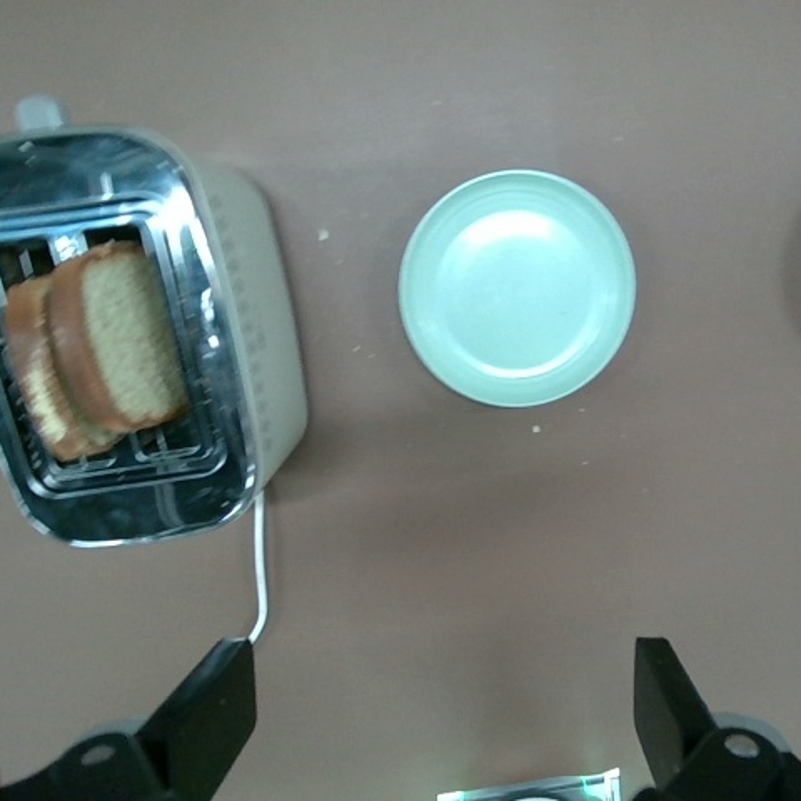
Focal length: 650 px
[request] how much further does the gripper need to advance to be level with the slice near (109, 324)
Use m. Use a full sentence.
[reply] Counting only the direction the gripper points, the slice near (109, 324) is ahead of the jaw tips by 0.197 m.
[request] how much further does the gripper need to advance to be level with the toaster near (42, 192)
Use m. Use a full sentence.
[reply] Counting only the direction the gripper points, the toaster near (42, 192) is ahead of the jaw tips by 0.206 m.
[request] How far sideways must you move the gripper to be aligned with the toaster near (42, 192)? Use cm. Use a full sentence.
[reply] The lateral shift required before the jaws line up with the toaster near (42, 192) is 23.7 cm to the left.
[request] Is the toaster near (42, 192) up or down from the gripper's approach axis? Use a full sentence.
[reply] In the end effector's frame, pointing straight at the toaster near (42, 192) requires the gripper to move up.
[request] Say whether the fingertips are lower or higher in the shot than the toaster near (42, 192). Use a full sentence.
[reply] The fingertips are lower in the shot.
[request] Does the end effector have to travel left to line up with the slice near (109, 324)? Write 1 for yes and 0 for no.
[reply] 1
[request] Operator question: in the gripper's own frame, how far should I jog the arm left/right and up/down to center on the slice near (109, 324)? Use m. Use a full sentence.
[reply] The in-plane displacement from the gripper axis to the slice near (109, 324) amounts to 0.198 m to the left and 0.091 m up.
